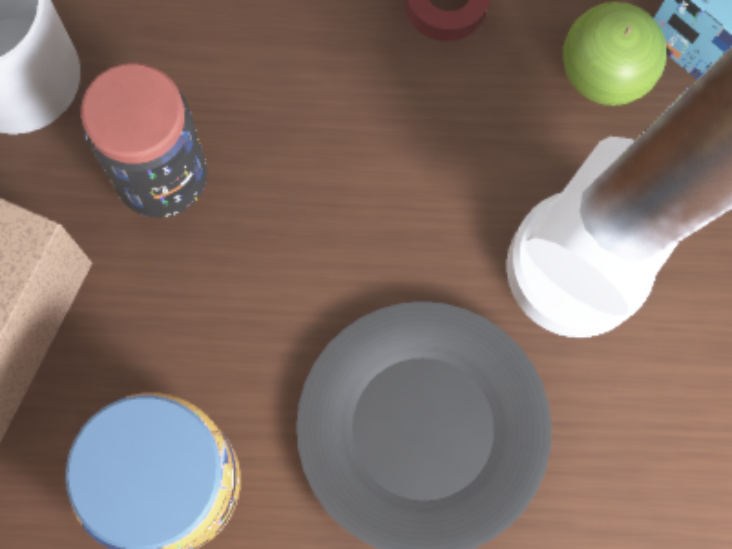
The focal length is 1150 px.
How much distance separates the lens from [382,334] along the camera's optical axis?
0.745 m

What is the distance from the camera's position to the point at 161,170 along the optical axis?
2.230ft

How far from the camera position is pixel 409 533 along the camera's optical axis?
0.717 metres

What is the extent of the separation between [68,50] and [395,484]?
352 mm

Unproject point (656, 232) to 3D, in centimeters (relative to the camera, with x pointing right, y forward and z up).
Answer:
(14.3, 56.7, 2.1)

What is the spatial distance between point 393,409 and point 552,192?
18.4 centimetres

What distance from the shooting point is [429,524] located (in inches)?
28.33

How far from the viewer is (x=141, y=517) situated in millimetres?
618

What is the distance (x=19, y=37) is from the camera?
2.600 ft

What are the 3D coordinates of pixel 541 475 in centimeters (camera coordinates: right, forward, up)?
(11.0, 72.5, -12.6)

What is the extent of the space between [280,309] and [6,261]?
18.0cm

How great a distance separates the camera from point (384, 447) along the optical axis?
2.415ft

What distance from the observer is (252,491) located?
731mm

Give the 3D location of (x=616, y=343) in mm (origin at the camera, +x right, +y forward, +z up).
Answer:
(165, 761, -46)

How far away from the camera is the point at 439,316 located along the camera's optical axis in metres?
0.748
